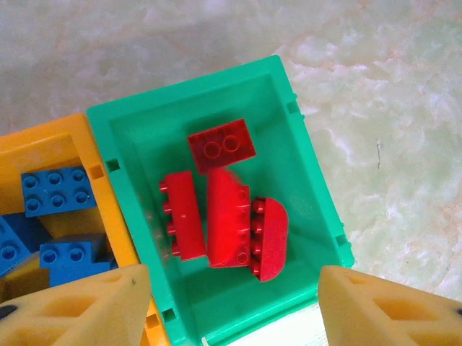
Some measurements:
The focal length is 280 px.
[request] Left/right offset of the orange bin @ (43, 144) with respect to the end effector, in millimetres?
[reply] left: 106 millimetres
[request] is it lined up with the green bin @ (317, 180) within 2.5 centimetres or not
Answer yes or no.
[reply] no
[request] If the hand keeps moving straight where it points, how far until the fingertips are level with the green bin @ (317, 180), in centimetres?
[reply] approximately 8.5 centimetres
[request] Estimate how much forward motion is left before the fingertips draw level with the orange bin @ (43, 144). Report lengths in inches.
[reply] approximately 2.9 inches
